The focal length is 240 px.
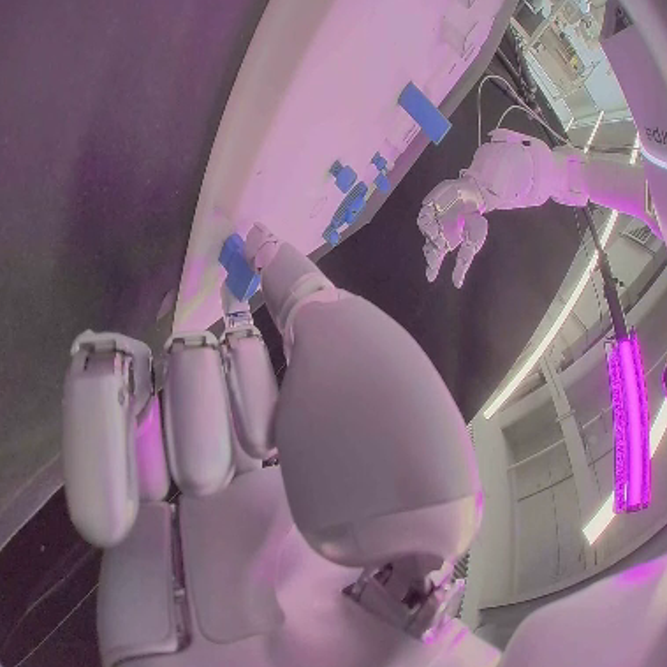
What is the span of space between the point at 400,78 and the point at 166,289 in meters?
0.16

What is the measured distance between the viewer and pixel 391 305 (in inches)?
45.26

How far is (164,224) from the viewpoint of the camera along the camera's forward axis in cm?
6.8

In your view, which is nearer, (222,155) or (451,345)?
(222,155)

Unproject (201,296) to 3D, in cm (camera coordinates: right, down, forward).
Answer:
(-8.5, -1.9, 13.8)

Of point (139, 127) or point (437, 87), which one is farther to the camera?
point (437, 87)

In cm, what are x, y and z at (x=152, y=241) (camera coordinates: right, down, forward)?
(-6.6, -2.7, 6.8)

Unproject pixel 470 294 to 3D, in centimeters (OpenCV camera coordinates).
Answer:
(71.7, -15.4, 113.1)

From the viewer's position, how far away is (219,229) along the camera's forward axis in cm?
9.6

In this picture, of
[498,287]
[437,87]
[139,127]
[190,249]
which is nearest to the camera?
[139,127]

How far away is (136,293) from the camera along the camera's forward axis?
3.06 inches

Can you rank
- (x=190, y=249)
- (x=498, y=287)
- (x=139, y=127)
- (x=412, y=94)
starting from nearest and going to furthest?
(x=139, y=127), (x=190, y=249), (x=412, y=94), (x=498, y=287)

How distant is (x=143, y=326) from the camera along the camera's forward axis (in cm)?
10.0

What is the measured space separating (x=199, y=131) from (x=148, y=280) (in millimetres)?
58

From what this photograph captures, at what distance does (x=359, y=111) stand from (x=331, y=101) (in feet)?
0.12

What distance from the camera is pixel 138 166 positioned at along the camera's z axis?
0.04 meters

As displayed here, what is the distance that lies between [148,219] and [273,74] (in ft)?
0.18

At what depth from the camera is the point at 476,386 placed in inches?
50.76

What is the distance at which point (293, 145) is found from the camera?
0.260 ft

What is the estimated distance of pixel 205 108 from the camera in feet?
0.16

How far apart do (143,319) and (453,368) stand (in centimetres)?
140.6
